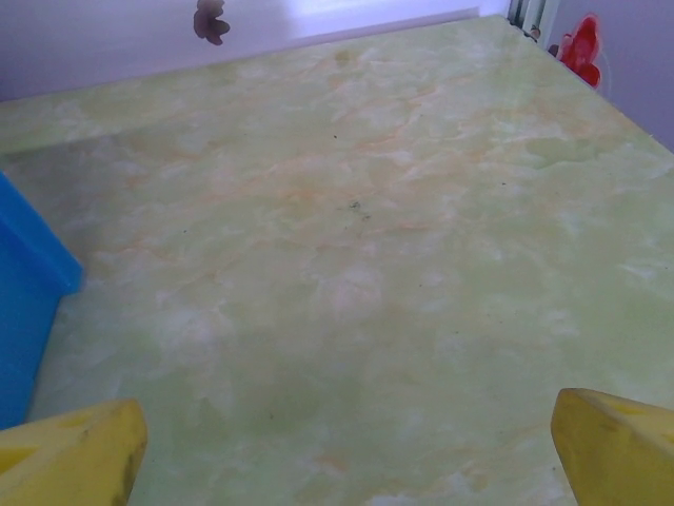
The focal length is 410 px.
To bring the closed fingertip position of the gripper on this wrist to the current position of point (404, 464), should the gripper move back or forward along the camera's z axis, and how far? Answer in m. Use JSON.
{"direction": "forward", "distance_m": 0.050}

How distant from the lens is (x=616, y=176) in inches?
8.94

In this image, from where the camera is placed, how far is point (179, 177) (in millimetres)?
261

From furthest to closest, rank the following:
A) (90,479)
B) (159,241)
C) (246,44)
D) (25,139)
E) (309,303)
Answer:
(246,44), (25,139), (159,241), (309,303), (90,479)

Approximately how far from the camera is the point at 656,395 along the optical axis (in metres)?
0.150

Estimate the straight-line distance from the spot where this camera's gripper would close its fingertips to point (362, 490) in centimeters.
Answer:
6.4

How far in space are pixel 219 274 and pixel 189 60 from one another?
289 millimetres

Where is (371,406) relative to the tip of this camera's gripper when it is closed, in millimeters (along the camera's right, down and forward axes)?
(10, 22, 64)

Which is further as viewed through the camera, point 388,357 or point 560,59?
point 560,59

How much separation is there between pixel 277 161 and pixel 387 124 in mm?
79

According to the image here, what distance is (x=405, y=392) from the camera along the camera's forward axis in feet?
0.522

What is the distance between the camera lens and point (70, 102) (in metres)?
0.342

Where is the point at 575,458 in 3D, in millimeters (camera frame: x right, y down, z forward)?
(49, 43, 85)

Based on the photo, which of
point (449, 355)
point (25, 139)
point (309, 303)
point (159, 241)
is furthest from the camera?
point (25, 139)

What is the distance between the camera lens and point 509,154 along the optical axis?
24.8 centimetres

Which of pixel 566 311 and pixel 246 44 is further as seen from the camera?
pixel 246 44

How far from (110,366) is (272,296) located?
76 mm

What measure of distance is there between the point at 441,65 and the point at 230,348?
0.900 feet

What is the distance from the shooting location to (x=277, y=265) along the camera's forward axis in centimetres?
20.7

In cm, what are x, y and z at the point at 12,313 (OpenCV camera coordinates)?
(-13.7, 2.5, 17.0)

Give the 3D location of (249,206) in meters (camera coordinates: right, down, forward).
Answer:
(-0.053, -0.028, 0.237)

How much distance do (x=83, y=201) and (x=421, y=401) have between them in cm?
23.2

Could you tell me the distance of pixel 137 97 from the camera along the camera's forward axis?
1.108 ft

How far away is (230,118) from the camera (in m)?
0.302

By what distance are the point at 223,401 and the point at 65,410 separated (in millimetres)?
66

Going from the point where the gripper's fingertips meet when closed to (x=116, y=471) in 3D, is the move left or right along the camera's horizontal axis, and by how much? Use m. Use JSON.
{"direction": "left", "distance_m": 0.048}
